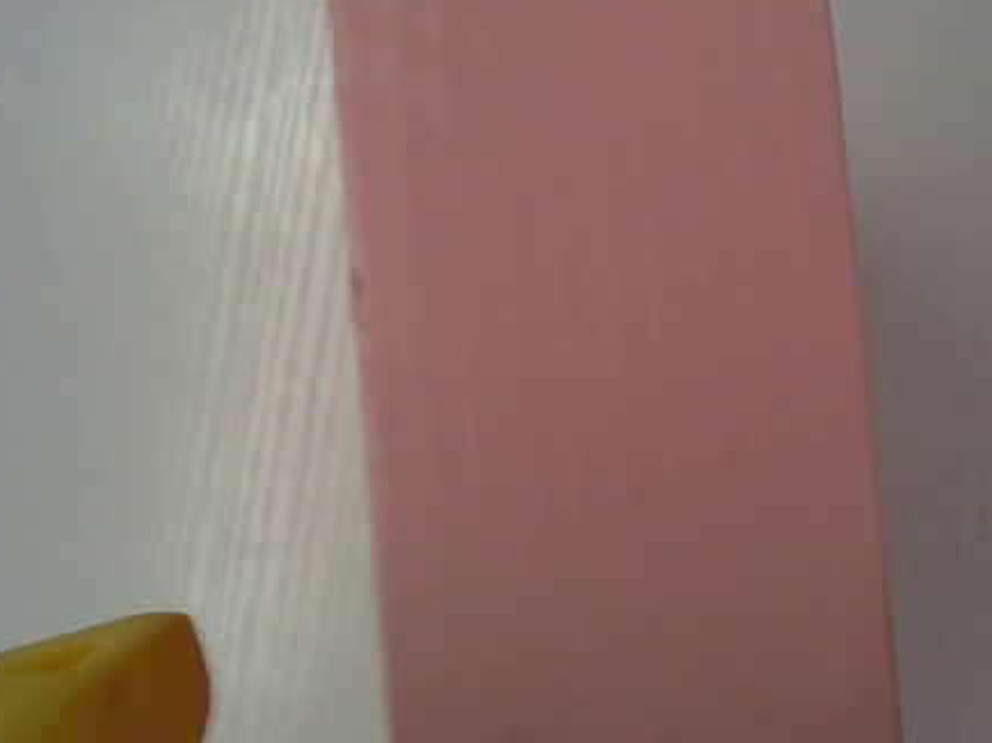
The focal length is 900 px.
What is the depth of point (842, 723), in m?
0.070
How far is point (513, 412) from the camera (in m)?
0.072
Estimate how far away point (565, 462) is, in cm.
7.2
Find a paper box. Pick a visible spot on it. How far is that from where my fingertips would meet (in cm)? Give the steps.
Where the fingertips would meet: at (640, 660), depth ≈ 9.4 cm
Paper box: at (616, 414), depth ≈ 7.2 cm
Ahead = object depth - fingertip depth = 7.2 - 9.4 = -2.2 cm
Right of the fingertips ≈ -0.2 cm
Down from the fingertips ≈ -2.8 cm
Straight-line distance = √(ahead² + right² + down²) = √((-2.2)² + (-0.2)² + (-2.8)²) = 3.6 cm
